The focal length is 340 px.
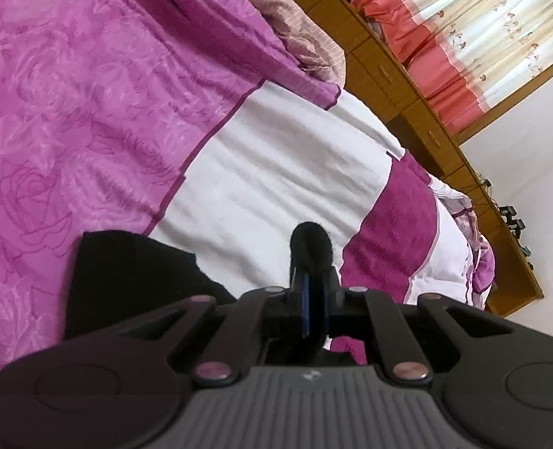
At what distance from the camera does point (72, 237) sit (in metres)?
0.267

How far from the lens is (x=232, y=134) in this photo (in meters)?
0.522

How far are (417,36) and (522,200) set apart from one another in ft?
5.504

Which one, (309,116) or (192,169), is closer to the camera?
(192,169)

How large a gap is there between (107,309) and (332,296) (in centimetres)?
22.7

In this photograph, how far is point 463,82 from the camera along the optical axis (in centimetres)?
207.9

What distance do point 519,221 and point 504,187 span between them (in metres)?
0.480

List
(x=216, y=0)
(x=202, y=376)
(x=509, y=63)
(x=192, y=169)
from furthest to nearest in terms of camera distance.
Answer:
(x=509, y=63)
(x=216, y=0)
(x=192, y=169)
(x=202, y=376)

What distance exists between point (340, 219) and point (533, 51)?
2.615 metres

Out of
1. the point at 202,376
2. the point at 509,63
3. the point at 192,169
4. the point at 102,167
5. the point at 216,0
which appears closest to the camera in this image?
the point at 202,376

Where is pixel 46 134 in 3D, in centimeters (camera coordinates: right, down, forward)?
(-24.7, -8.7, 28.8)

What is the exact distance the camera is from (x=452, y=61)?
2.017 meters

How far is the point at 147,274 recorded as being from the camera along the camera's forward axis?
0.306m

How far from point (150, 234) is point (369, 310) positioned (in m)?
0.297

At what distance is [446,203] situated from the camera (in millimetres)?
977

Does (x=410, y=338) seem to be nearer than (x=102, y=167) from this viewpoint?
Yes

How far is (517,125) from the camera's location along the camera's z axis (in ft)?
7.228

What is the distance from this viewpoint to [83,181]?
30.0cm

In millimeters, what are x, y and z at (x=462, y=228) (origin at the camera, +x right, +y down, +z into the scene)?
(612, 22, 996)

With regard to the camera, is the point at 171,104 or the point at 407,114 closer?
the point at 171,104

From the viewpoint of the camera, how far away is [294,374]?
0.061m

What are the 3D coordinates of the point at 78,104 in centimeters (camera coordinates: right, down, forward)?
(-23.8, -13.4, 33.1)

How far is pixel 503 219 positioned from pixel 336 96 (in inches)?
81.50
